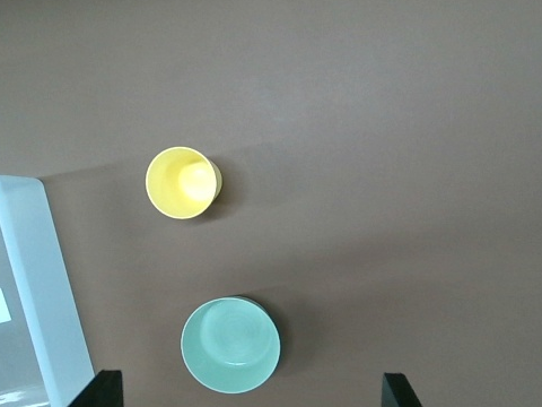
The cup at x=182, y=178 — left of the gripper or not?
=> yes
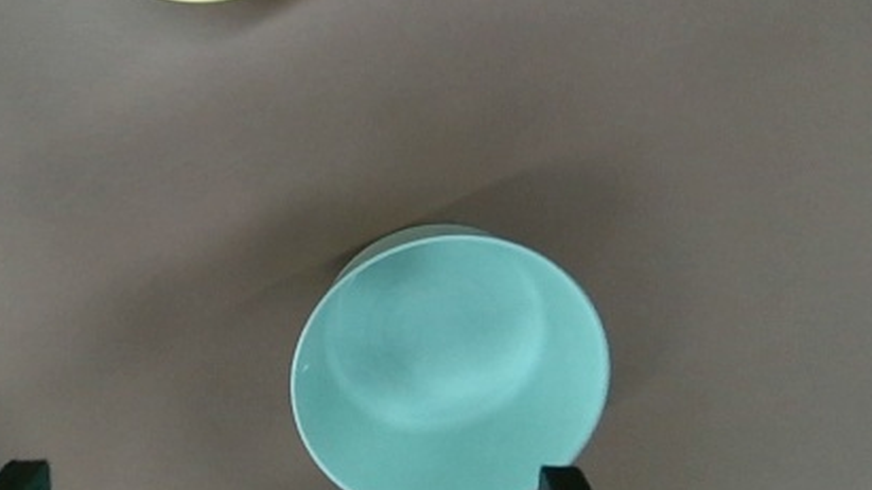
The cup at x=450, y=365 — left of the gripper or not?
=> no
